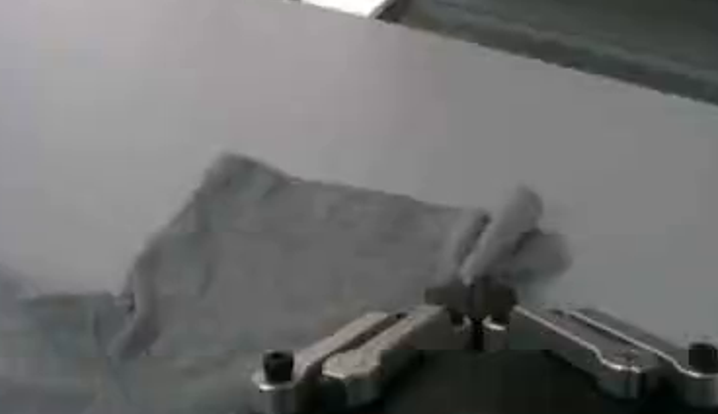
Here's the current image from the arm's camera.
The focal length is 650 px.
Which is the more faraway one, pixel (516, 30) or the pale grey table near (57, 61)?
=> Pixel (516, 30).
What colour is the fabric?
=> Grey
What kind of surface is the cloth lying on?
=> A plain, pale flat surface
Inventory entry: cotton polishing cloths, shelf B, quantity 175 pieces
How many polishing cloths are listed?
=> 175 pieces
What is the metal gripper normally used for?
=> Grasping and holding objects
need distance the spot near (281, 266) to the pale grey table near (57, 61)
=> 19.0 centimetres.
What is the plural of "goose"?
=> Geese
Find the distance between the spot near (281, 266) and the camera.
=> 24.5 centimetres.
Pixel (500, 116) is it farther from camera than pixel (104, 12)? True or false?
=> False.
